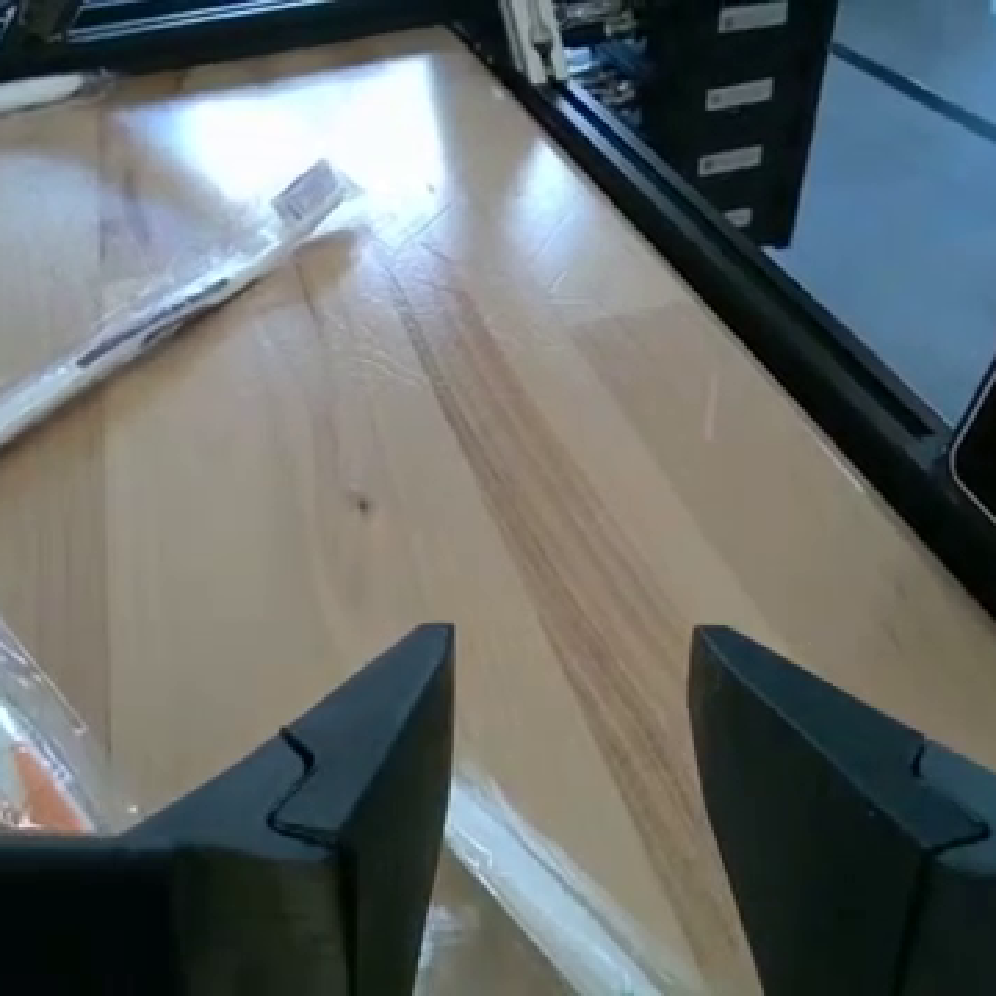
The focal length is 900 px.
<question>How far forward until the jaws are level with the wrapper @ (9, 751)?
1. 18 centimetres 2. 5 centimetres 3. 34 centimetres 4. 10 centimetres</question>
<answer>2.</answer>
<question>How should the TCP move vertically in its camera image, up or down, to point straight at the wrapper @ (9, 751)?
1. up 2. down</question>
<answer>2.</answer>
<question>is the wrapper @ (9, 751) left of the jaws
1. No 2. Yes</question>
<answer>2.</answer>
